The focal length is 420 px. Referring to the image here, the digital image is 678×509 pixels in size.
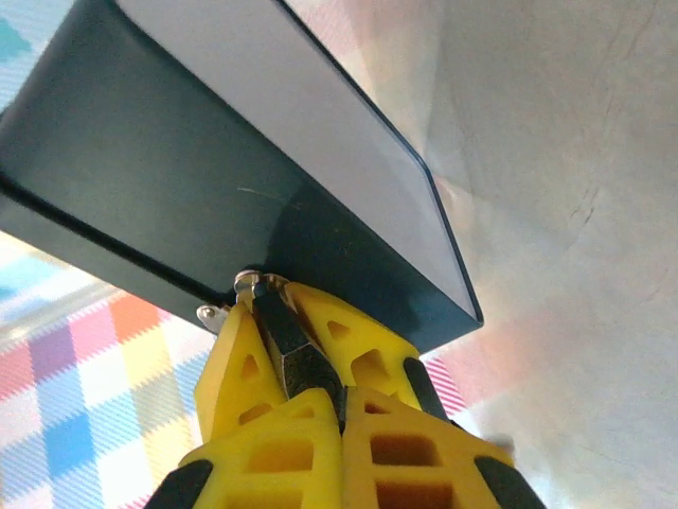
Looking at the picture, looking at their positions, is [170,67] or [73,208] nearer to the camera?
[170,67]

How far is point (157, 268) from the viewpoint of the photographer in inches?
4.67

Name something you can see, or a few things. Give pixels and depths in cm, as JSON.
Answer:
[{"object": "key", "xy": [248, 280], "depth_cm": 12.1}]

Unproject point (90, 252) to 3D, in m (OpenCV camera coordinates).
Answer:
(-0.065, -0.001, 0.110)

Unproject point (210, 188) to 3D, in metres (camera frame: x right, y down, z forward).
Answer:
(-0.030, -0.017, 0.102)

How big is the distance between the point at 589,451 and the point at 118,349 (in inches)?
30.70

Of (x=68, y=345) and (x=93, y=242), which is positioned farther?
(x=68, y=345)

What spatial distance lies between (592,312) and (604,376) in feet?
0.10

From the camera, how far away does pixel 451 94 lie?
17.7 centimetres

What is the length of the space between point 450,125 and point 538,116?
70 millimetres

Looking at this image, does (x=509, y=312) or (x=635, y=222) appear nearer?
(x=635, y=222)

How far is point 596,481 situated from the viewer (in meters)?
0.22

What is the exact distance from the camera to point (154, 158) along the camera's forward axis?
0.10 m

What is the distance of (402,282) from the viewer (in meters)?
0.13

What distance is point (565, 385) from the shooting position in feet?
0.65

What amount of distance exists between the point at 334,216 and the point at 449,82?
0.10 meters

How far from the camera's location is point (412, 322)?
14.5 centimetres

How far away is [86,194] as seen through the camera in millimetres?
100
